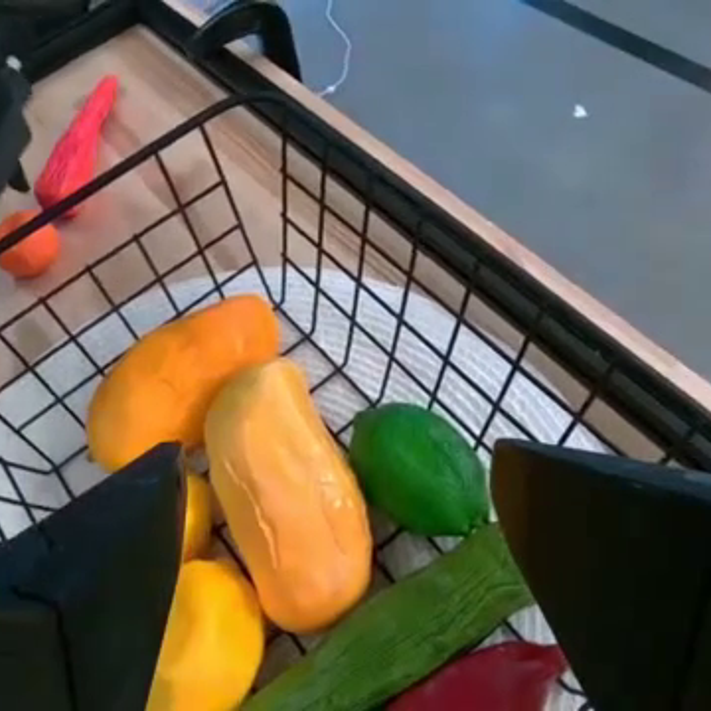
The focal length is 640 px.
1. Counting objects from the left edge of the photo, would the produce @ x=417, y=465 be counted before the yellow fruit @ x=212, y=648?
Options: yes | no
no
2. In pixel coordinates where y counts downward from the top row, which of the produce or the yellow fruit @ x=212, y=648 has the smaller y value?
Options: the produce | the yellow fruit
the produce
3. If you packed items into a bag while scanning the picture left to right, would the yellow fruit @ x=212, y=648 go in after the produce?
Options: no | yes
no
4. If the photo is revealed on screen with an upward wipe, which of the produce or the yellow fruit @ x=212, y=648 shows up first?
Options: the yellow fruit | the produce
the yellow fruit
